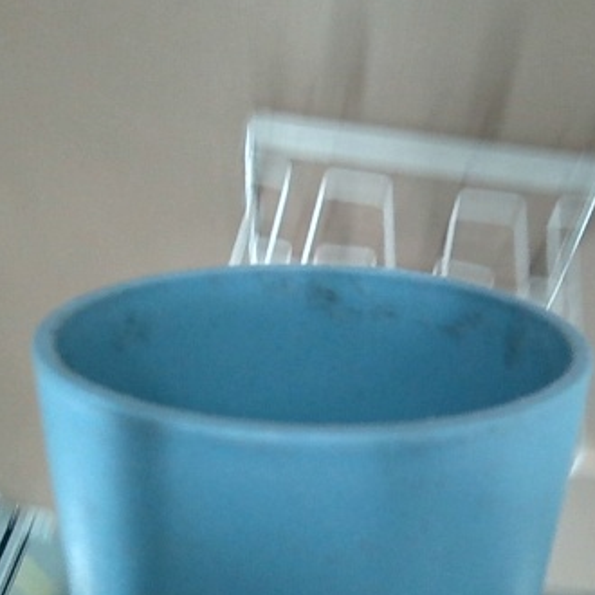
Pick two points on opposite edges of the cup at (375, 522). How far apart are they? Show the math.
True size ≈ 7.3 cm
Edge pixels: (60, 522), (556, 522)
Size in the image = 556 − 60 = 496 px
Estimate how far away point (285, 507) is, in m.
0.09
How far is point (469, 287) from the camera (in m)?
0.14
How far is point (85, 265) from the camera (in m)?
0.57
